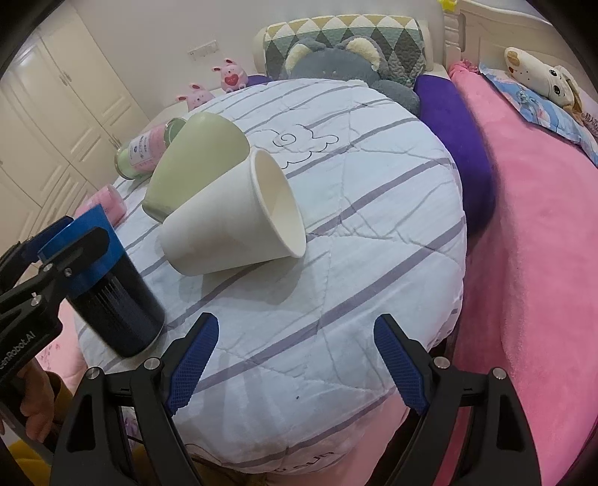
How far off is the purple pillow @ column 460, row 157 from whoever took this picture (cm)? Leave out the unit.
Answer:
35.3
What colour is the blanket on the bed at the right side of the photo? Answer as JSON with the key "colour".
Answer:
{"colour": "pink"}
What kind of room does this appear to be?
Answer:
It appears to be a bedroom.
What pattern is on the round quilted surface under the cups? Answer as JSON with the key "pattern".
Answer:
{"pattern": "stripes"}
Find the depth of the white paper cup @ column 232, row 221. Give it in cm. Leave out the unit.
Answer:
11.7
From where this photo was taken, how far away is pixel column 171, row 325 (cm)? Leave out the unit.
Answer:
16.5
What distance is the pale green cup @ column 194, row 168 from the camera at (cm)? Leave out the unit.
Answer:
16.9
